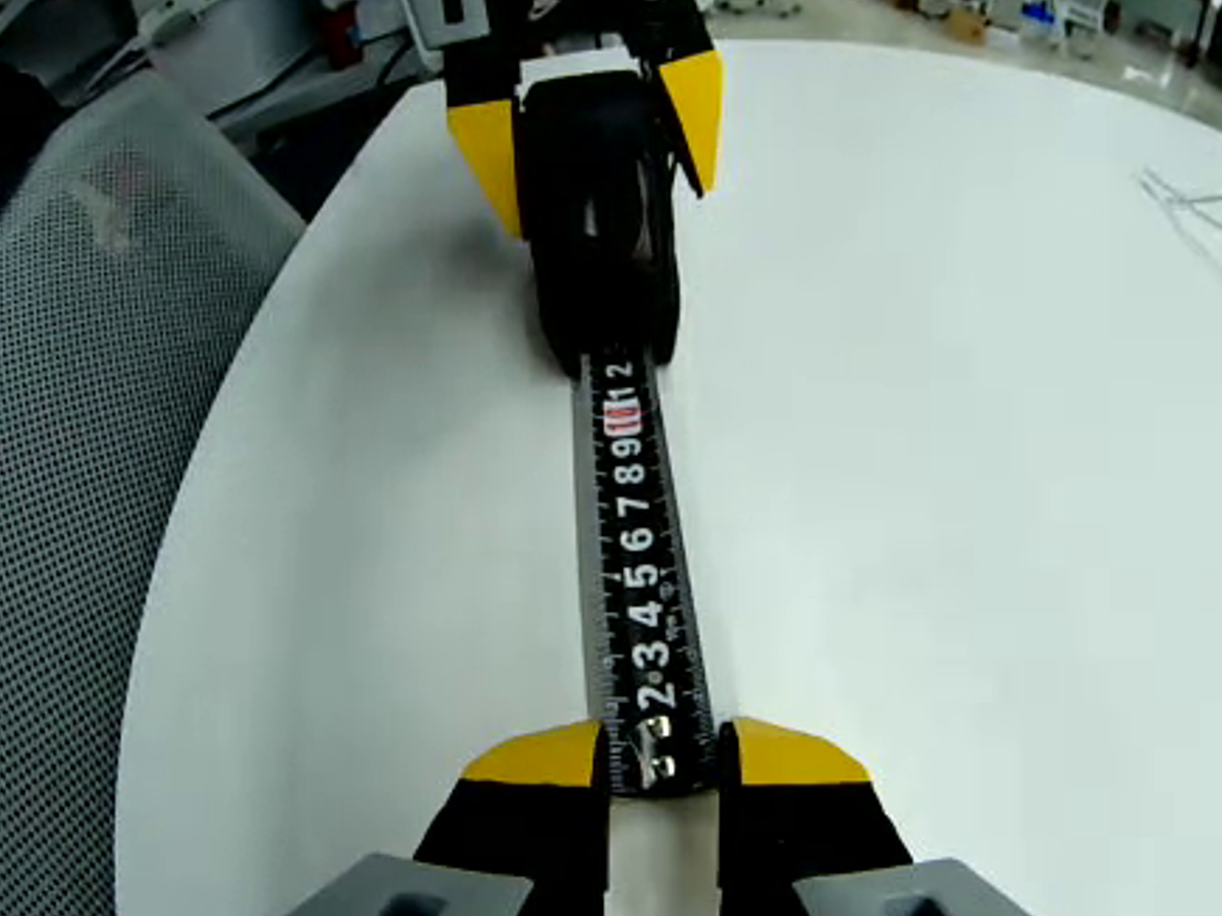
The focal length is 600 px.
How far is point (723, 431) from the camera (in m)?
0.18
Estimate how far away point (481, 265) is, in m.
0.25
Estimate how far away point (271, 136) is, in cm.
86.6
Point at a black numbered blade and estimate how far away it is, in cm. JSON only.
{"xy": [650, 689], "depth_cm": 12.0}
